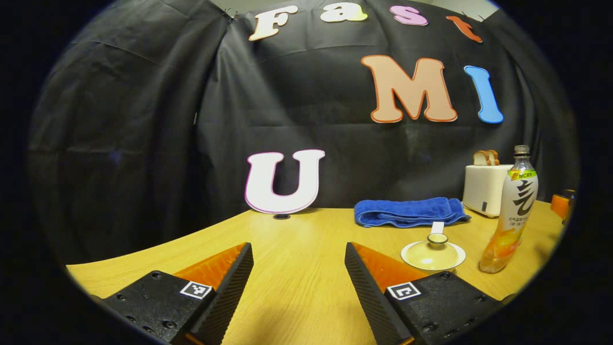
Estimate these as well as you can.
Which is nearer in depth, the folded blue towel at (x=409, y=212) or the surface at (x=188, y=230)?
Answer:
The folded blue towel at (x=409, y=212)
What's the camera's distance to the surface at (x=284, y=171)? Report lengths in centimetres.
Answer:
~86.3cm
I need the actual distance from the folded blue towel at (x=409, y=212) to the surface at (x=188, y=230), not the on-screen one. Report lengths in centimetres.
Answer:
~91.6cm
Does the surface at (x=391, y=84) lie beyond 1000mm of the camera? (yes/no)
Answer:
No
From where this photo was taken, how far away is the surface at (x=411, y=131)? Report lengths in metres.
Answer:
~0.666m
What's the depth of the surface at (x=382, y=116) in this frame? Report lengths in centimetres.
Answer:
~66.7cm
